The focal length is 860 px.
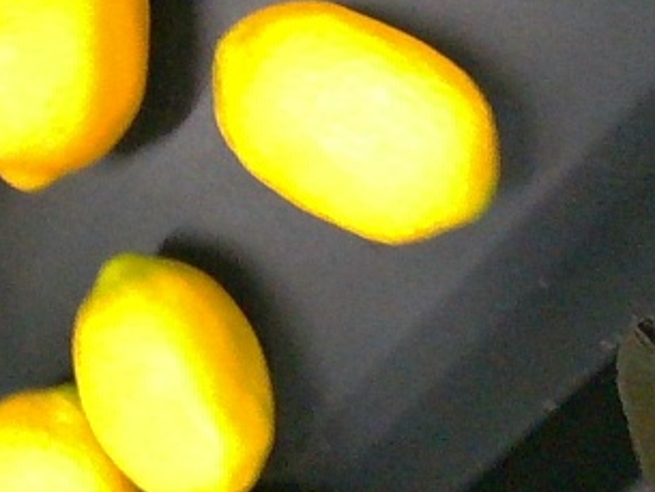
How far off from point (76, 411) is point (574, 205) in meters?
0.160

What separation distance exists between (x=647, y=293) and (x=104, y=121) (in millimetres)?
155

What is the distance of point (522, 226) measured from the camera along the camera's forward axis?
0.819 feet

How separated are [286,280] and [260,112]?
0.073 m

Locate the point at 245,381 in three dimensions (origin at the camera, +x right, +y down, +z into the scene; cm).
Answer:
(-2.4, 3.8, 24.9)

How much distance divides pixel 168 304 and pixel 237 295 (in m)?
0.038

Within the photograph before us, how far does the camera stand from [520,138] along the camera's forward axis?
9.57 inches

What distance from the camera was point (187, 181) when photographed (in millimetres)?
272

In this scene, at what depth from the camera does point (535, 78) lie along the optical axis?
0.238 m

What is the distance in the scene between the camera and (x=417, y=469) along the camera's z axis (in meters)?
0.275

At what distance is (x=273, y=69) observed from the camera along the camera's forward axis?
210 mm

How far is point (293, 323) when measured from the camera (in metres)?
0.275

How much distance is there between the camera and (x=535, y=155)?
0.244m

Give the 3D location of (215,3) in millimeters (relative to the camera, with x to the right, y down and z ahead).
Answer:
(-34, -74, 254)

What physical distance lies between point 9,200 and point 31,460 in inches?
3.57

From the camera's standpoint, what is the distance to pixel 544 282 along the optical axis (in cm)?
25.2

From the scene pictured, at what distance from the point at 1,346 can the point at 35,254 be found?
41mm

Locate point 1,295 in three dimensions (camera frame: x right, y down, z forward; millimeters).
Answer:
(-119, 18, 301)
